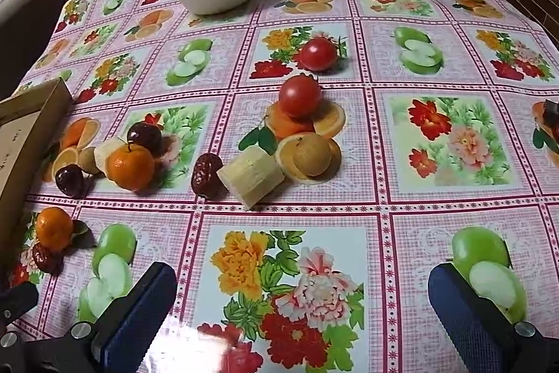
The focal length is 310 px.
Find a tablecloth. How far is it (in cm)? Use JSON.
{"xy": [416, 182], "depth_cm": 19.6}
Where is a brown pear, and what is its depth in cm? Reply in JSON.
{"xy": [311, 156], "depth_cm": 19.6}
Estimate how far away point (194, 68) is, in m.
0.299
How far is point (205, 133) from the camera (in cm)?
24.1
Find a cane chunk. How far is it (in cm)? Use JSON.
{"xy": [251, 175], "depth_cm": 18.3}
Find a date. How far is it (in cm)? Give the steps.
Pixel: (206, 174)
Edge pixels: (204, 153), (209, 199)
Size in the image = sqrt((209 - 204)^2 + (199 - 153)^2) = 46 px
Physical size ≈ 3.1 cm
Distance from the camera = focal length * physical size / size in the image = 310 * 3.1 / 46 = 20.9 cm
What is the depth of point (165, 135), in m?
0.247
